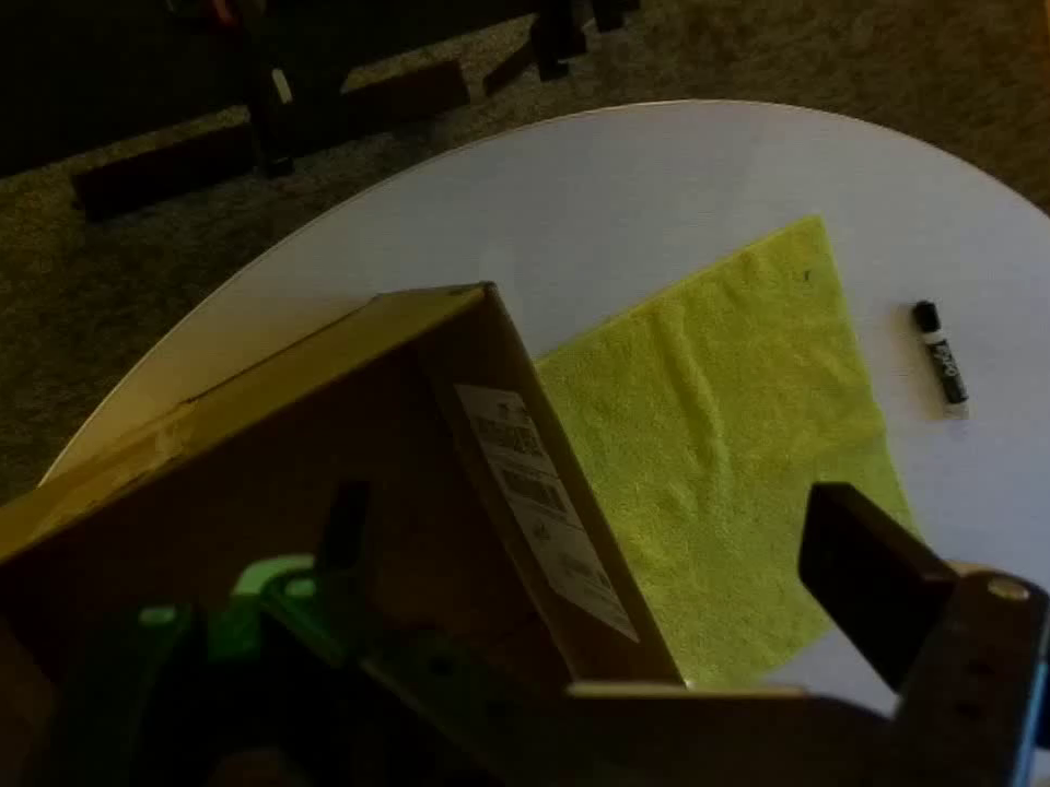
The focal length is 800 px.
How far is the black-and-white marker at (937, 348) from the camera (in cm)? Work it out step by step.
Actual size ≈ 11.4 cm
Opposite edges: (920, 300), (959, 410)
Apparent size = √((959 − 920)² + (410 − 300)²) = 117 px
Distance from the camera = focal length × actual size ÷ apparent size = 800 × 11.4 ÷ 117 = 77.9 cm
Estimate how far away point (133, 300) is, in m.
1.287
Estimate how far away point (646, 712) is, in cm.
9.3
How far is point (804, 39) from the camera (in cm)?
151.4
